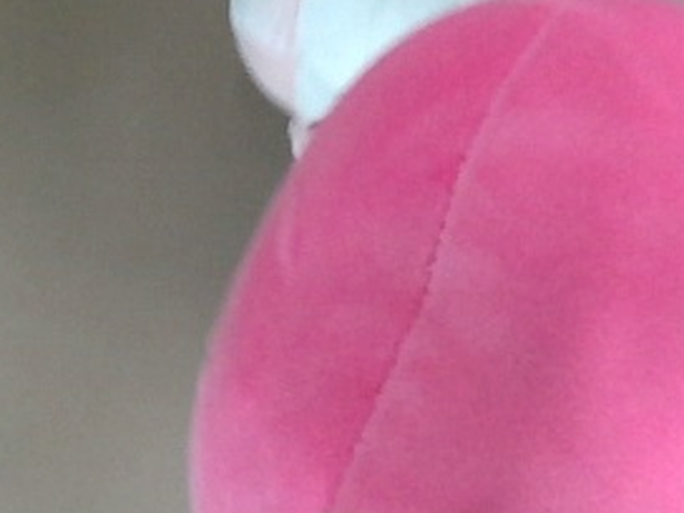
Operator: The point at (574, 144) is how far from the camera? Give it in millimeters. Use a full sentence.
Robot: Seen from the camera, the point at (574, 144) lies at a depth of 246 millimeters.
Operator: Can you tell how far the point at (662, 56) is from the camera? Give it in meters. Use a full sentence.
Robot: The point at (662, 56) has a depth from the camera of 0.269 meters.
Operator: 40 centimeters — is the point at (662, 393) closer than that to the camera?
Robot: yes
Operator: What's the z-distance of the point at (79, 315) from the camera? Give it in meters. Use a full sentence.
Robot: The camera sees the point at (79, 315) at a depth of 0.800 meters.
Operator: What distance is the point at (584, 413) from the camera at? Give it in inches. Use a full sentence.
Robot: The distance from the camera to the point at (584, 413) is 8.3 inches.
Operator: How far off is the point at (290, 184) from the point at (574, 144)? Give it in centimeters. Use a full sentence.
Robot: The actual distance between the point at (574, 144) and the point at (290, 184) is close to 7.3 centimeters.
